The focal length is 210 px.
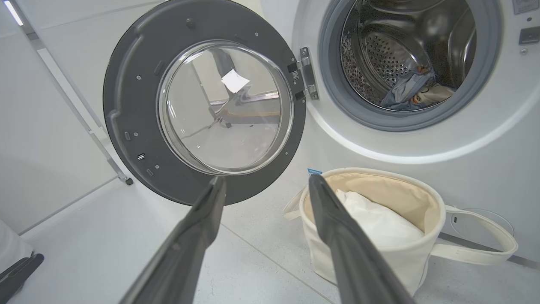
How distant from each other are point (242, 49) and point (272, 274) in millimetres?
618

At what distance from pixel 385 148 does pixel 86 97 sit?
6.349 ft

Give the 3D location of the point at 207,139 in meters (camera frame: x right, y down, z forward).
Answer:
(-0.145, -0.027, 0.491)

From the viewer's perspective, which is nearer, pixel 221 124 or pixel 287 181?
pixel 221 124

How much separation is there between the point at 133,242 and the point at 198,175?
2.668 feet

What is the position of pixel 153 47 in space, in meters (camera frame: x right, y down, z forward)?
(-0.223, -0.200, 0.396)

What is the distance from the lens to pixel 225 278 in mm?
667

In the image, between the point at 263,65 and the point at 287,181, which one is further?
the point at 287,181

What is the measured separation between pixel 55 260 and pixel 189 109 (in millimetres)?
1377

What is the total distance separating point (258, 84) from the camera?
51.7 centimetres

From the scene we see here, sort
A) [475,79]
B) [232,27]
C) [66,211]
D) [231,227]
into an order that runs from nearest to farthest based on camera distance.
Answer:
1. [475,79]
2. [232,27]
3. [231,227]
4. [66,211]

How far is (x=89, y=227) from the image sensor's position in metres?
1.313

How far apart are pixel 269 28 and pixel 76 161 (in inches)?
73.77

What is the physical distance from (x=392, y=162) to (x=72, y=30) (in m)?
2.050

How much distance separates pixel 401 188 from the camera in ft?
1.762

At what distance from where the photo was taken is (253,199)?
996 millimetres

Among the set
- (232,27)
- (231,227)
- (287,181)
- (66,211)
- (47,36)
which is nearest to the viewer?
(232,27)

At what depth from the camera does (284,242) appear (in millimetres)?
727

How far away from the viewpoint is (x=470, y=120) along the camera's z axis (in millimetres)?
398

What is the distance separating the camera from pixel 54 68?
1395mm

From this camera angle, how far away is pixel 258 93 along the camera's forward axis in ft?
1.719

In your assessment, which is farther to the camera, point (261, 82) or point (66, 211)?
point (66, 211)

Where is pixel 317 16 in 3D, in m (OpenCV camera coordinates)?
(0.111, -0.320, 0.495)
